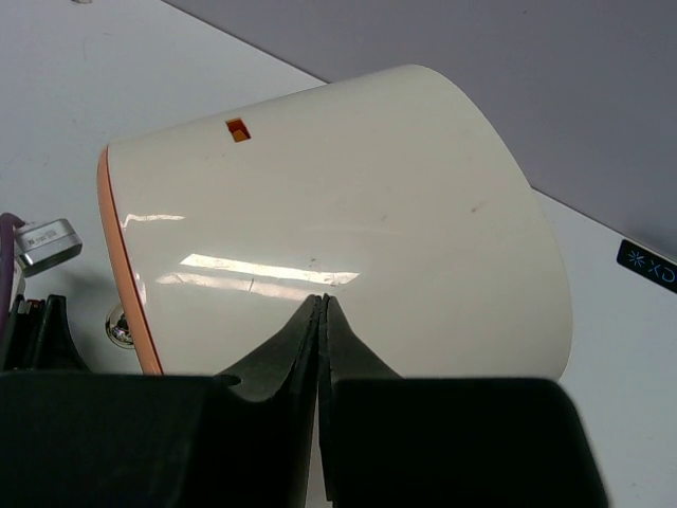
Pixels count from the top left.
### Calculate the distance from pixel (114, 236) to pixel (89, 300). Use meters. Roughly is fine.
0.29 metres.

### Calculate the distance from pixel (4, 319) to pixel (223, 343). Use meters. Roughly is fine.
0.21 metres.

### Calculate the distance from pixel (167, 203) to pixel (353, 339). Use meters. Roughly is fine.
0.09 metres.

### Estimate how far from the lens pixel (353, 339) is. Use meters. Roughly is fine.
0.10 metres.

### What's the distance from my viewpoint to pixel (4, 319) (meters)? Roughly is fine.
0.26 metres.

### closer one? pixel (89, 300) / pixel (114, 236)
Pixel (114, 236).

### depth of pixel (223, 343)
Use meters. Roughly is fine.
0.14 metres.

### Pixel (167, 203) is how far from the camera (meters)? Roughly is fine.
0.15 metres.

